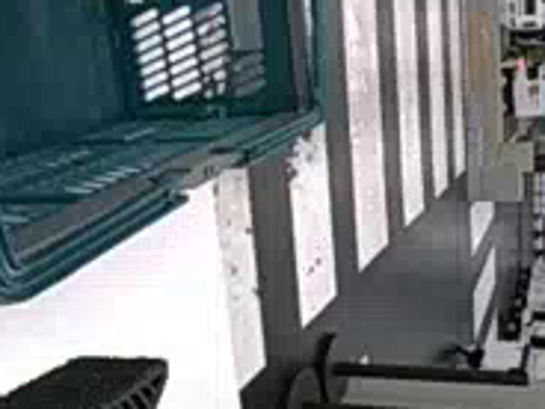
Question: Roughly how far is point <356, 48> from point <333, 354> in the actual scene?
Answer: 1.51 meters

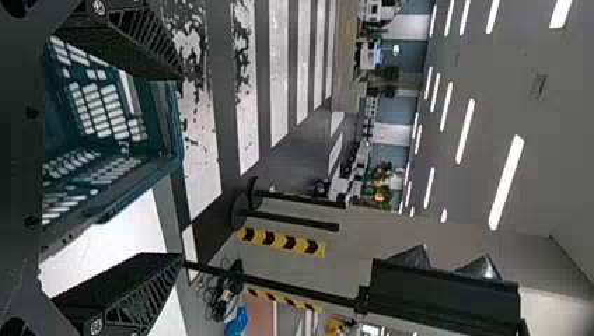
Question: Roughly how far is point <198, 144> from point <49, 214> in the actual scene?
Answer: 1.75 meters

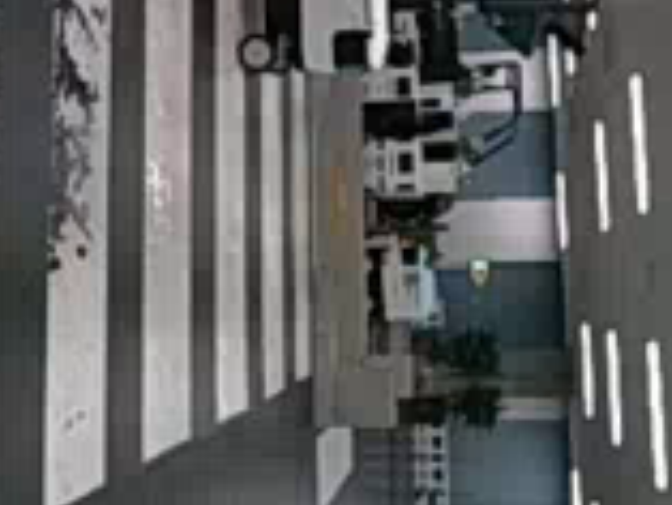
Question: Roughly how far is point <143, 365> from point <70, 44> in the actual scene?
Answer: 1.13 meters

